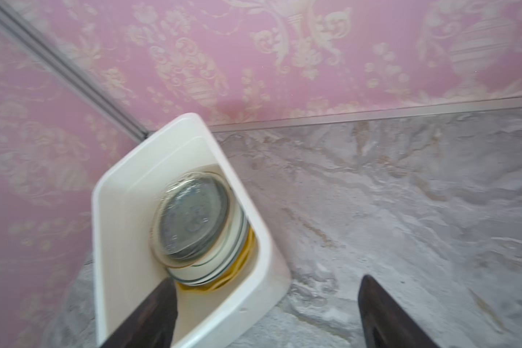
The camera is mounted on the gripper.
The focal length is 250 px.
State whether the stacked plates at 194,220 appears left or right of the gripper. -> left
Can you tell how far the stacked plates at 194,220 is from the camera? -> 47.8 centimetres
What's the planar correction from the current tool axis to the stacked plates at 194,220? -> 13.6 centimetres to the left and 24.2 centimetres down
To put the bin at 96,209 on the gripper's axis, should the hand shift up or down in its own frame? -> down
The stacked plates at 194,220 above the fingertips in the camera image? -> yes
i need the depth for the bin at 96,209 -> 41.1 centimetres
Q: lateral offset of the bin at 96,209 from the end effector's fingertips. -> 28.2 centimetres to the left
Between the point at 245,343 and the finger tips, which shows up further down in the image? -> the point at 245,343
